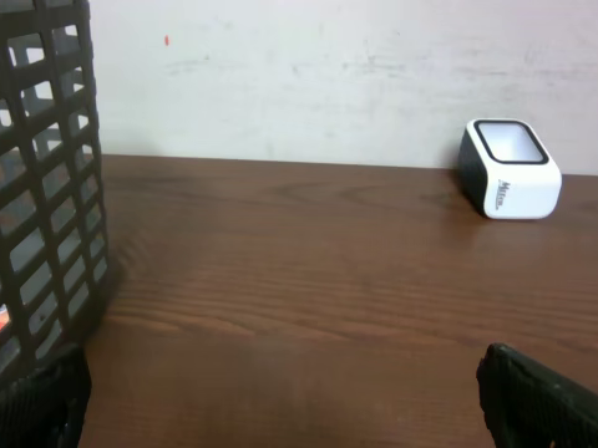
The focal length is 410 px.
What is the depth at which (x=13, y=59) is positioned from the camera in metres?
0.187

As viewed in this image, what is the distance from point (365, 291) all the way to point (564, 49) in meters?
0.428

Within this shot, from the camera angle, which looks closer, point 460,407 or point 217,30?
point 460,407

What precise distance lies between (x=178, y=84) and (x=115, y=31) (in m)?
0.104

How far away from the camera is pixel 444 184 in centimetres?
56.7

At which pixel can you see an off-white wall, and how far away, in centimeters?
(290, 75), 55.1 centimeters

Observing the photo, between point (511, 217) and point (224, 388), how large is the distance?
0.391 meters

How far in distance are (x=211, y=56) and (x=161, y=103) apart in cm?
10.3

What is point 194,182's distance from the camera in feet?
1.792

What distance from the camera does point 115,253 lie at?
404 millimetres

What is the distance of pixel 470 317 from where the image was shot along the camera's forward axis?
13.74 inches

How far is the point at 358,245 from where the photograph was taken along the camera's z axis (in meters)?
0.434

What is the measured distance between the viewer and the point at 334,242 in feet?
1.434

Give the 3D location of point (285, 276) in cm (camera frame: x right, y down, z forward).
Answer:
(-1.3, 5.0, 38.4)

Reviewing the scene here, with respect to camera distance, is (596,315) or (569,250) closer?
(596,315)

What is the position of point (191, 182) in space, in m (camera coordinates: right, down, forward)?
(-0.147, -0.057, 0.546)

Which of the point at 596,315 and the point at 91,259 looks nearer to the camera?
the point at 91,259

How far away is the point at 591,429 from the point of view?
6.2cm
